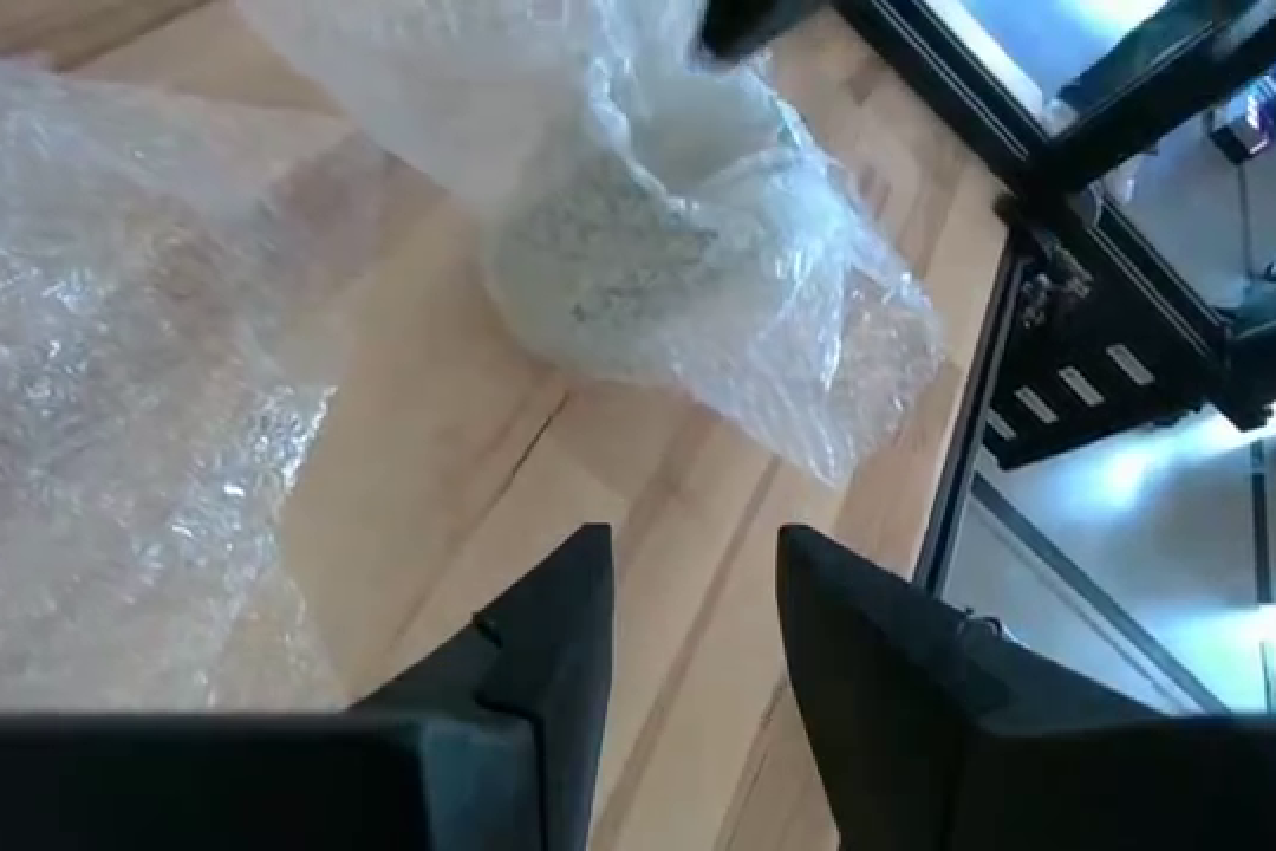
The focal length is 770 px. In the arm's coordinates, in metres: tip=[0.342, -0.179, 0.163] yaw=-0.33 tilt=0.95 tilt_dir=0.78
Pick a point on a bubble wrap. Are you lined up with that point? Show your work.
Bubble wrap: at (109, 261)
Going straight down, the gripper lands at: (391, 700)
Offset right in the image: about -0.106 m
Offset up in the image: about 0.122 m
Image right, in the arm's axes = (cos(yaw), sin(yaw)) = (cos(-0.33), sin(-0.33)) = (0.946, -0.324)
Image up, in the arm's axes = (-sin(yaw), cos(yaw)) = (0.324, 0.946)
Move = offset right * image right + offset up * image up = -0.106 * (0.946, -0.324) + 0.122 * (0.324, 0.946) = (-0.061, 0.150) m
Goal = tip + move = (0.342, -0.179) + (-0.061, 0.150) = (0.281, -0.029) m
Length of the move = sqrt((-0.061)^2 + 0.150^2) = 0.162 m
Lined up (within 0.02 m)? 0.162 >= 0.02, so no
